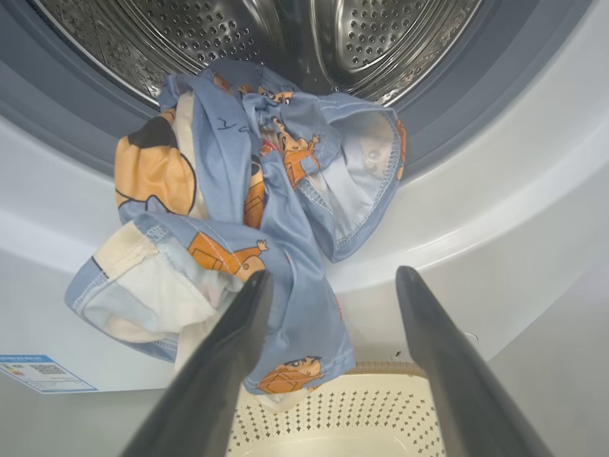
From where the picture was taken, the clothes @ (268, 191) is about 17.6 cm away.
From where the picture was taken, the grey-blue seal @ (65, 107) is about 17.2 cm away.
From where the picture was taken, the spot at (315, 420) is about 34.9 cm away.
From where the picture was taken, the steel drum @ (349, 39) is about 44.9 cm away.
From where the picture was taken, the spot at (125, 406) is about 40.6 cm away.
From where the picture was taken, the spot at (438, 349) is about 6.6 cm away.
